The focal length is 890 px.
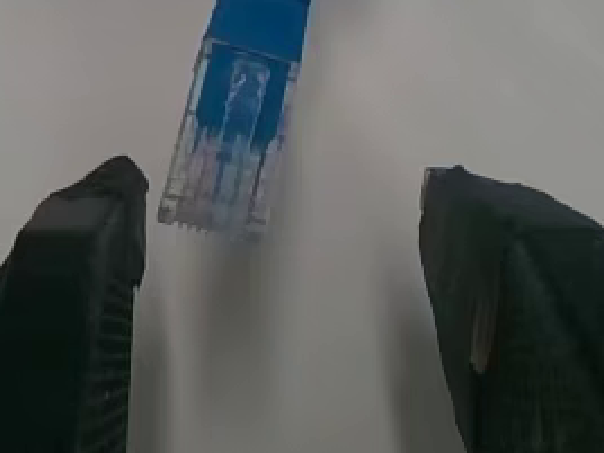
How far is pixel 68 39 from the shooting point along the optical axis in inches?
6.77

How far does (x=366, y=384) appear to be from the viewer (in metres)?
0.129

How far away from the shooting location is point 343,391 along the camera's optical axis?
12.9 cm

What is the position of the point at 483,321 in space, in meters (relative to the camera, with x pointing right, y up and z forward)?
(0.017, -0.009, 0.087)

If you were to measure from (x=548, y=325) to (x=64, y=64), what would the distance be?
12.3cm

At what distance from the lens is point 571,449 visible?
0.070m

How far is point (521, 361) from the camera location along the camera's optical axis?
78 millimetres

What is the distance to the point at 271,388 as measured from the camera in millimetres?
131

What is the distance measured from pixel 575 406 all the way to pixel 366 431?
0.060 m

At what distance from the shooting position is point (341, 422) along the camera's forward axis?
12.7 cm

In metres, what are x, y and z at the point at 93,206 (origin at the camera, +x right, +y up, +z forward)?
(-0.023, 0.002, 0.096)

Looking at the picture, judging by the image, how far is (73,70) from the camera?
0.167m

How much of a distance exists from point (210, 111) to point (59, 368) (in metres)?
0.037

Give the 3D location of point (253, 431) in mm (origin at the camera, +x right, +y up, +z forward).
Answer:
(-7, -28, 128)

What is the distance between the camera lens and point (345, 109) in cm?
15.4
